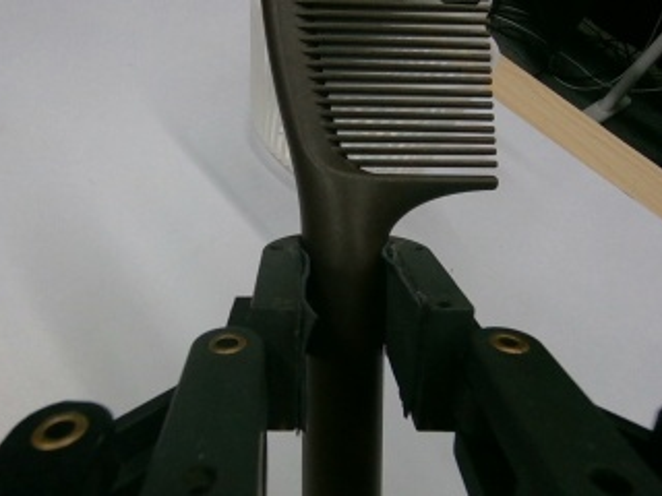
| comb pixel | (354,257) |
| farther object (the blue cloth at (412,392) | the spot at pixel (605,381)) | not in frame |
